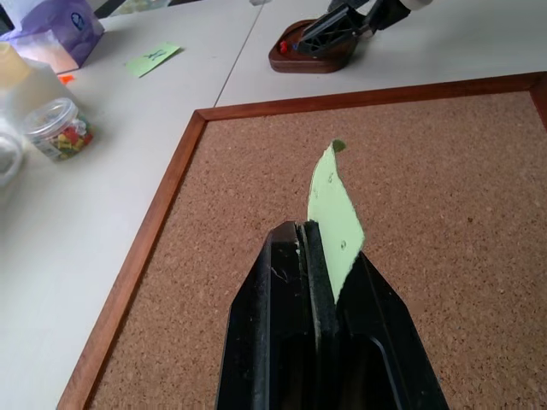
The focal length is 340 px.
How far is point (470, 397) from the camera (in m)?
0.143
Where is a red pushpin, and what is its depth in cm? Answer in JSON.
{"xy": [284, 47], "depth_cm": 35.8}
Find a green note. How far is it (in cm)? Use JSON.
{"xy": [139, 66], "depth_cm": 47.1}
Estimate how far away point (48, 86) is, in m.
0.377
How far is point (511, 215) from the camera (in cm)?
18.8
